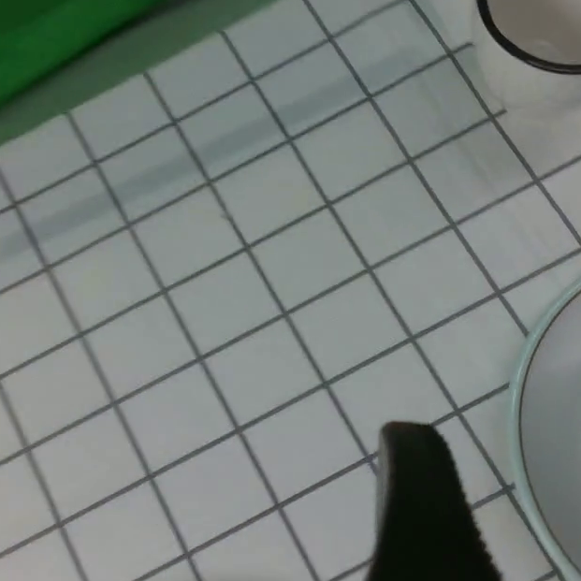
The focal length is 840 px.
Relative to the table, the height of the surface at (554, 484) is 1.6 cm.
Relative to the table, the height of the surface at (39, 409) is 0.0 cm.
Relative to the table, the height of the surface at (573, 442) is 1.5 cm.
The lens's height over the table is 39.2 cm.
